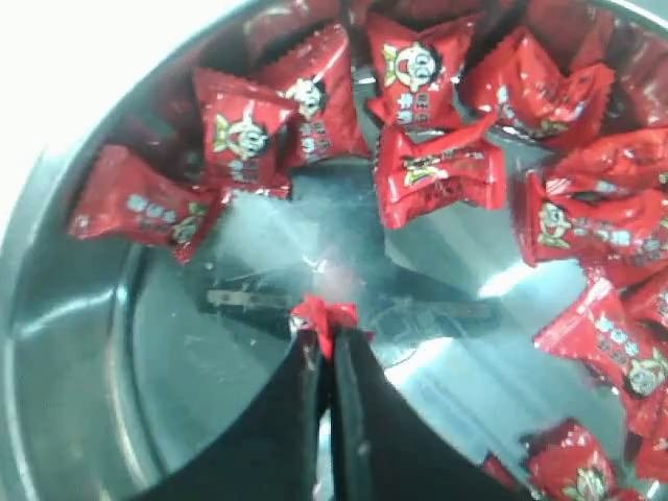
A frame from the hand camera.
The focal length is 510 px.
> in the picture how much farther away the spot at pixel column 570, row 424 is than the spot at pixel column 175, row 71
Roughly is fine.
4 cm.
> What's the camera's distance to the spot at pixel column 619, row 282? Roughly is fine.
15 cm.
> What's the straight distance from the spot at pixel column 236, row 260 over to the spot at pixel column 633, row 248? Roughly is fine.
12 cm.
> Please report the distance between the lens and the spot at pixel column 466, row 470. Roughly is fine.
7 cm.
